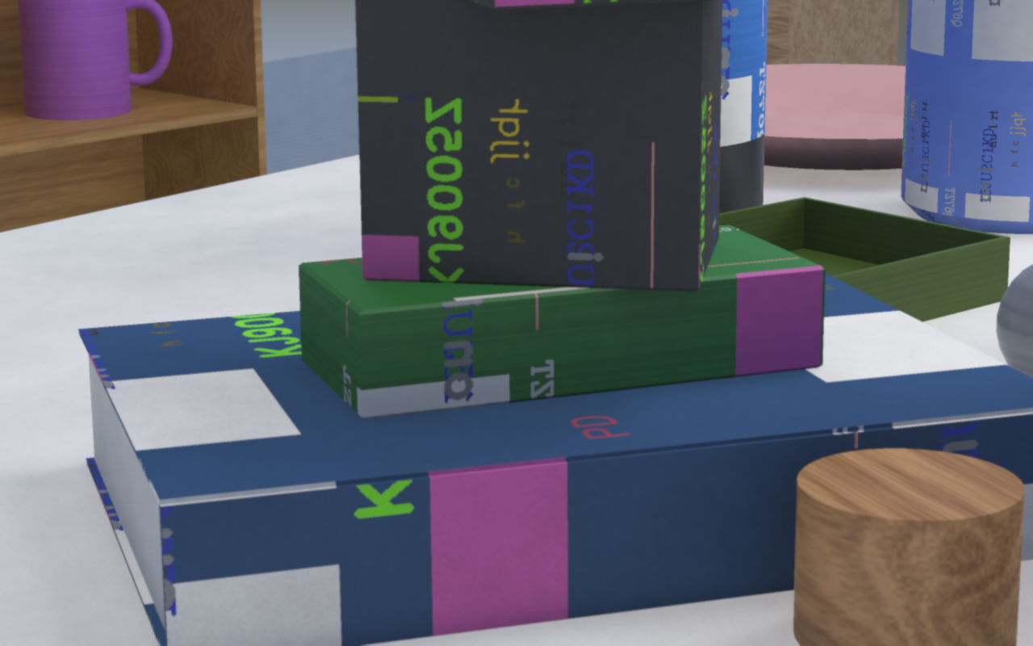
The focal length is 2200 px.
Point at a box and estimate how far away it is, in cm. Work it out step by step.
Pixel: (556, 333)
Endpoints: (301, 343), (824, 297)
Size in pixels = √((824 − 301)² + (343 − 297)²) = 525 px
Actual size ≈ 12.1 cm
Depth = focal length × actual size / size in pixels = 2200 × 12.1 / 525 = 50.7 cm
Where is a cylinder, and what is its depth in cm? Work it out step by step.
Pixel: (907, 551)
Endpoints: (795, 547), (1021, 547)
Size in pixels = 1021 − 795 = 226 px
Actual size ≈ 4.4 cm
Depth = focal length × actual size / size in pixels = 2200 × 4.4 / 226 = 42.8 cm
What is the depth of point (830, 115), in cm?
104.8
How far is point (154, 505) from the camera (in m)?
0.447
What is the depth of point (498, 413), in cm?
47.6
